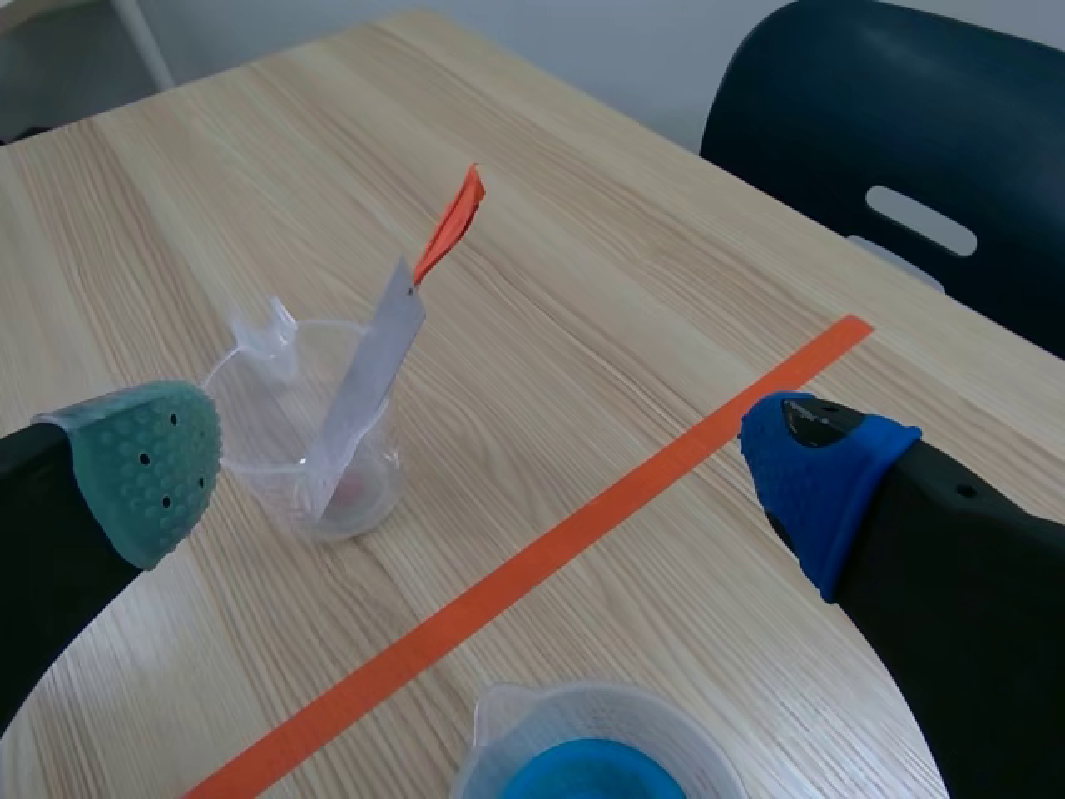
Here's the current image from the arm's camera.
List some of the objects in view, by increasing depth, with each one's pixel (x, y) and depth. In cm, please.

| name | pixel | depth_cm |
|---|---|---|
| clear plastic cup | [576, 739] | 21.6 |
| orange tape strip | [338, 708] | 29.7 |
| clear plastic cup | [273, 393] | 34.0 |
| dark blue chair | [826, 102] | 59.2 |

